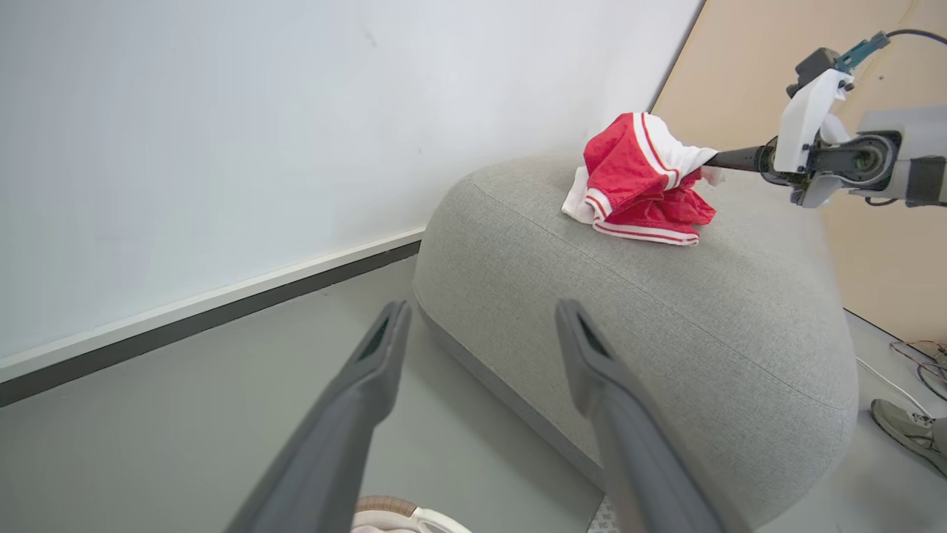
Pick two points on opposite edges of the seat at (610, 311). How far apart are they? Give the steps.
Physical size ≈ 54.4 cm
Edges: (418, 255), (858, 383)
Size in pixels = √((858 − 418)² + (383 − 255)²) = 458 px
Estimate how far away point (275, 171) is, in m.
0.511
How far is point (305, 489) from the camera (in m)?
0.056
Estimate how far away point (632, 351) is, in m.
0.384
